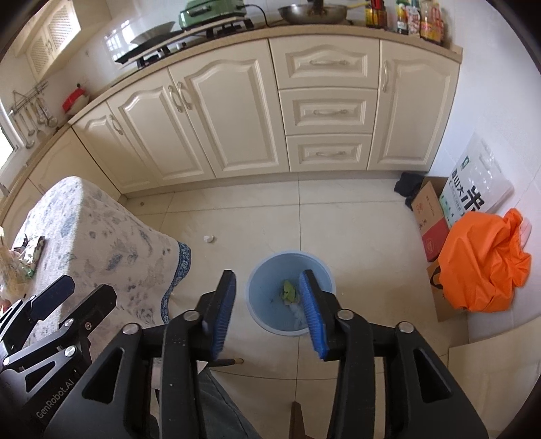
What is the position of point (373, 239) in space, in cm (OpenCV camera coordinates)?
(45.7, 7.3, 80.1)

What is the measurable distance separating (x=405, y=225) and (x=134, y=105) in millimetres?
1330

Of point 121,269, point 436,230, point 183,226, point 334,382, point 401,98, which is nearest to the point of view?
point 121,269

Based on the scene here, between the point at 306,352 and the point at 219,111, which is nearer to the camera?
the point at 306,352

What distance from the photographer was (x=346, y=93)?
0.617 meters

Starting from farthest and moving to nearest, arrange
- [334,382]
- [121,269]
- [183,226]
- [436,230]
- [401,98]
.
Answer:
[183,226], [436,230], [401,98], [334,382], [121,269]

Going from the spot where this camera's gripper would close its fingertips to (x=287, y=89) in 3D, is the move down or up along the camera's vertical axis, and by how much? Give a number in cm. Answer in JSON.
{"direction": "up", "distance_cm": 51.1}

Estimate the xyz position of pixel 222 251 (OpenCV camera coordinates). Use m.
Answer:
(-0.186, 0.128, 0.895)

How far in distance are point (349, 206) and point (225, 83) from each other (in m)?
0.744

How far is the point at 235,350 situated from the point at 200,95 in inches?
37.80

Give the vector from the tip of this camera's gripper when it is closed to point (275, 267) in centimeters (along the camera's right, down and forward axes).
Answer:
(2.8, 9.7, 47.9)

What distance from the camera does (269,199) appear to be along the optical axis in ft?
3.329

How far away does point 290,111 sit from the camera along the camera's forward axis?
718 millimetres

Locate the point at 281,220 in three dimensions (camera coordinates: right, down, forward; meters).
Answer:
(0.071, -0.007, 0.933)

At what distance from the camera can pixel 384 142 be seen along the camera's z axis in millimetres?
767

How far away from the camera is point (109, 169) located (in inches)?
39.52

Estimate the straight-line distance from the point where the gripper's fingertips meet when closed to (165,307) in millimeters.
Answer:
312

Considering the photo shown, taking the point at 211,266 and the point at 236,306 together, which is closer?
the point at 236,306

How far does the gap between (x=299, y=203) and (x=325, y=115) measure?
1.394 feet

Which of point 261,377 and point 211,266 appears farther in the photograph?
point 211,266

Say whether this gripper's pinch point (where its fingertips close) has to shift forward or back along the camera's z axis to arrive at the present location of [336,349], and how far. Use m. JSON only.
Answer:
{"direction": "back", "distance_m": 0.069}

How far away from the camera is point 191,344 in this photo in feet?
0.199

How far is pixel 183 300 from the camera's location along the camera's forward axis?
2.590ft

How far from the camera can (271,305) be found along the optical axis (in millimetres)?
676

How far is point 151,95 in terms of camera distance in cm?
64.6

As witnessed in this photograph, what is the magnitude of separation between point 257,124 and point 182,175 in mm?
517

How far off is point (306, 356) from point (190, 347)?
2.294ft
